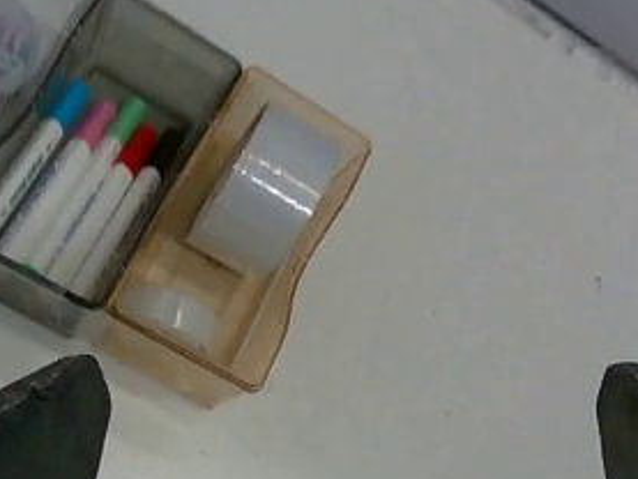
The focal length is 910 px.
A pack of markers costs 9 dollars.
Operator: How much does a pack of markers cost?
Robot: 9 dollars
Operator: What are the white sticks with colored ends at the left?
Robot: They are marker pens with colored caps.
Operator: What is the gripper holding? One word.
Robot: Nothing
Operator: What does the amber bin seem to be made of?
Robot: It seems to be made of translucent plastic.
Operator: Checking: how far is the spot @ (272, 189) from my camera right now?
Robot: Its depth is about 17.2 inches.
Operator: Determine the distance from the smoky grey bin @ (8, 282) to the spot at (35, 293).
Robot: I'd say 0.6 inches.
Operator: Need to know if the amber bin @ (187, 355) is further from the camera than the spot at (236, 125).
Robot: no
